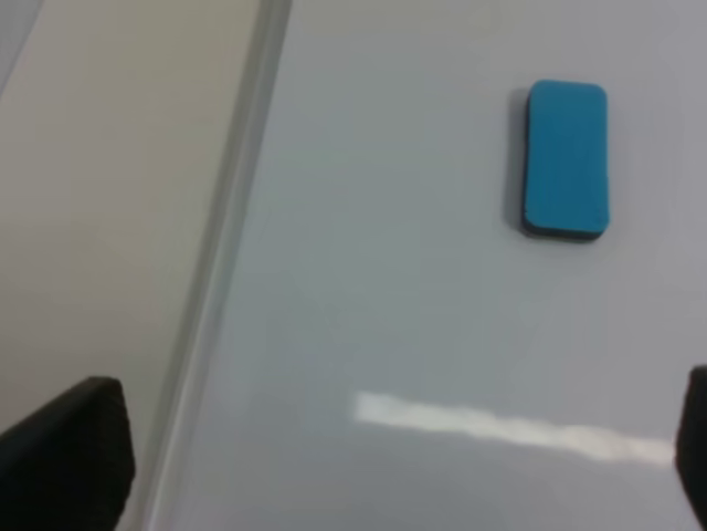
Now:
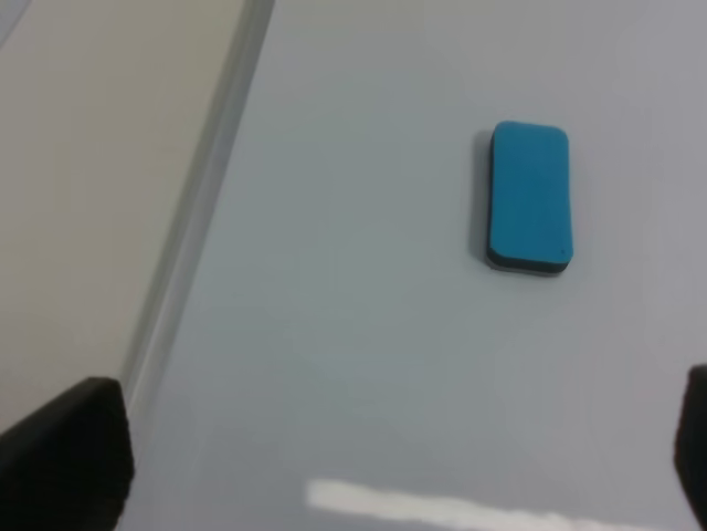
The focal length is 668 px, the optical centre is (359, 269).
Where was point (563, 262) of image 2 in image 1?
[599, 231]
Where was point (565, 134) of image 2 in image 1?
[604, 92]
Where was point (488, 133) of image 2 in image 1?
[524, 92]
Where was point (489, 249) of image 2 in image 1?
[525, 218]
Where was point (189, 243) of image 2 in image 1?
[231, 222]
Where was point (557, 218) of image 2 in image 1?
[593, 183]
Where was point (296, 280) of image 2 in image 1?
[335, 256]
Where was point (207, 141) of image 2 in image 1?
[242, 113]
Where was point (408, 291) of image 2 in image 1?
[444, 264]
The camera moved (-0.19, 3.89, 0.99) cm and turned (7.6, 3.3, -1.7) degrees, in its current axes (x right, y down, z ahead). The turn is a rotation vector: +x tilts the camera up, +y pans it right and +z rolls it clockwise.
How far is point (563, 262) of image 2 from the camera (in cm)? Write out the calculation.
Match in image 1: (599, 231)
Lens distortion: small
With the camera's turn undone = (599, 231) rotated by (-7.6, -3.3, 1.7) degrees = (556, 326)
Disparity in y = 326 - 262 = 64 px
Pixels from centre = 326 - 269 = 57 px
Depth = (focal length * move down - pixels from centre * move ahead) / disparity = (668 * 3.89 - 57 * 0.99) / 64 = (2598.52 - 56.43) / 64 = 2542.09 / 64 = 39.7 cm
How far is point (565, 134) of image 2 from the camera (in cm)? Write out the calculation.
Match in image 1: (604, 92)
Lens distortion: small
With the camera's turn undone = (604, 92) rotated by (-7.6, -3.3, 1.7) degrees = (559, 193)
Disparity in y = 193 - 134 = 59 px
Pixels from centre = 193 - 269 = -76 px
Depth = (focal length * move down - pixels from centre * move ahead) / disparity = (668 * 3.89 - (-76) * 0.99) / 59 = (2598.52 - (-75.24)) / 59 = 2673.76 / 59 = 45.3 cm
